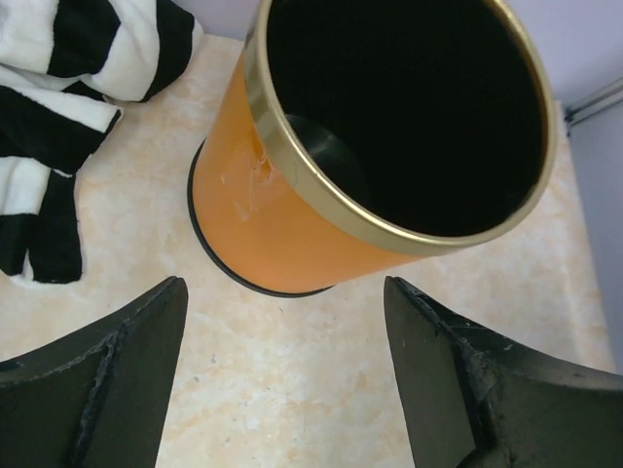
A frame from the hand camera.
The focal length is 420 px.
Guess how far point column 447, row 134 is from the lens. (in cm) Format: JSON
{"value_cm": 38.4}
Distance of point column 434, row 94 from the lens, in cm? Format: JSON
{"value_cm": 37.9}
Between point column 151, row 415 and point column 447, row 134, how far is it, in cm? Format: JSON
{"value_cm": 34.8}
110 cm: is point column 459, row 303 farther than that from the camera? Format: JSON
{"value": false}
